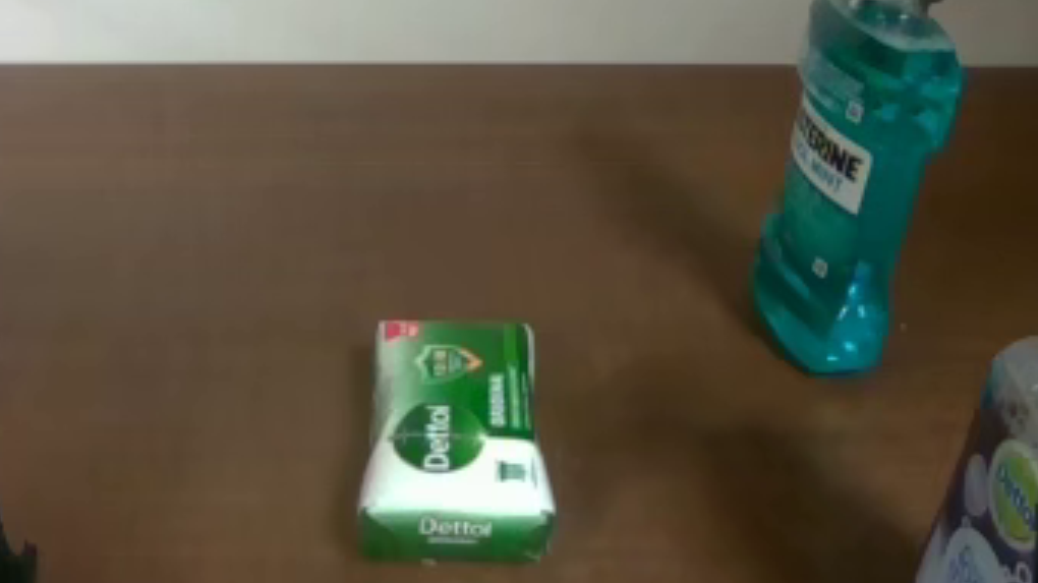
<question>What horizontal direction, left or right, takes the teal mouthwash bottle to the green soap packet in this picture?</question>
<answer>Left.</answer>
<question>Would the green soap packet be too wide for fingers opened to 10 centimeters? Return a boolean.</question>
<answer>False</answer>
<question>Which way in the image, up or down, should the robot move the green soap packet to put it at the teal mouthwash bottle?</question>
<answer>Up.</answer>
